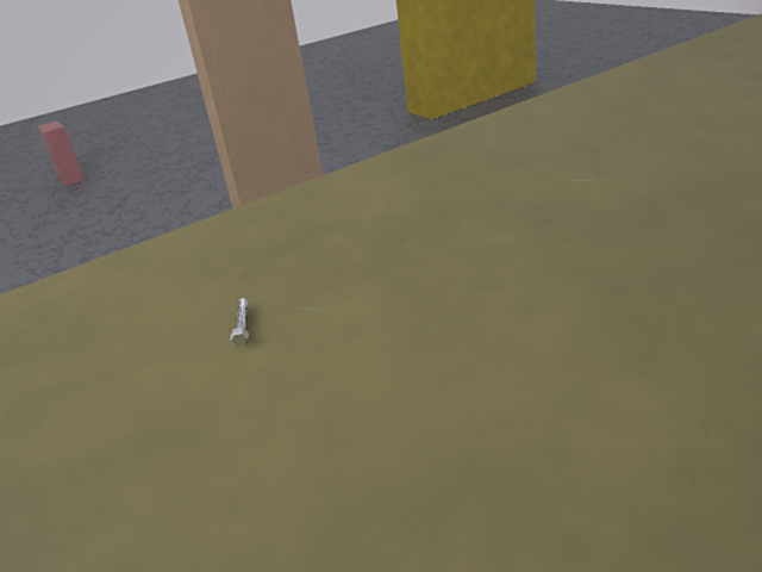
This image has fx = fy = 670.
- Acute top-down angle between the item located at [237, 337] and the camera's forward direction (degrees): 2
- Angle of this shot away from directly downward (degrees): 59
